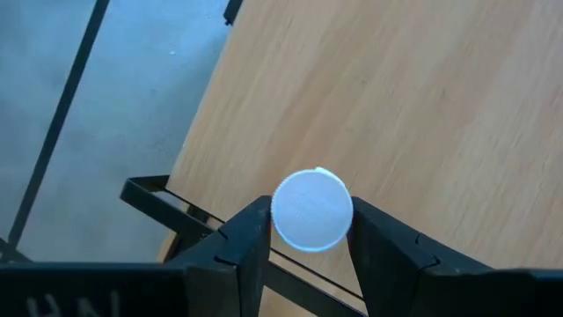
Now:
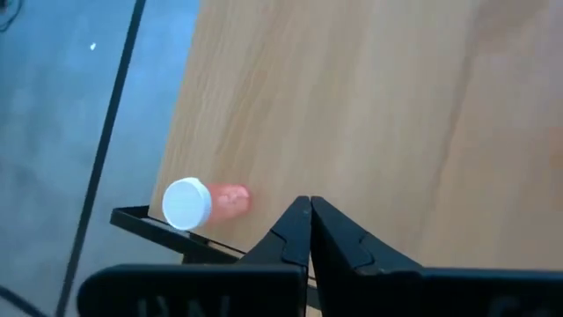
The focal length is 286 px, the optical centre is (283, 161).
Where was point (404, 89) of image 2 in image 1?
out of view
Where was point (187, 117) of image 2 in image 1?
[244, 65]
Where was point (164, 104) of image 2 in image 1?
[155, 32]
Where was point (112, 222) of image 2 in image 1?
[121, 196]
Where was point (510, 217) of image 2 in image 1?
out of view
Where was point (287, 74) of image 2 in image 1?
[409, 33]
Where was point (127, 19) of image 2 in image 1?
out of view
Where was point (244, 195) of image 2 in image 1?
hidden
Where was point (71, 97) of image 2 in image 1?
out of view
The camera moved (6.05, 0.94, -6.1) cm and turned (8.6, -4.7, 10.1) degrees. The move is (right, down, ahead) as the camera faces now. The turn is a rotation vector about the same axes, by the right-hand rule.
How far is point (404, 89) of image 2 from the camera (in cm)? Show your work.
In image 1: out of view, so can't triangulate
Depth by eye ≈ 17.7 cm
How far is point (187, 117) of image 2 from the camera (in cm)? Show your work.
In image 1: (244, 65)
Lens distortion: small
Corrected for the turn = (244, 65) rotated by (-8.6, 4.7, -10.1) degrees = (257, 117)
Parallax in x = 257 - 187 = 70 px
Pixels from centre = 257 - 283 = -26 px
Depth = (focal length * move right - pixels from centre * move ahead) / parallax = (286 * 6.05 - (-26) * (-6.1)) / 70 = (1730.3 - 158.6) / 70 = 1571.7 / 70 = 22.5 cm
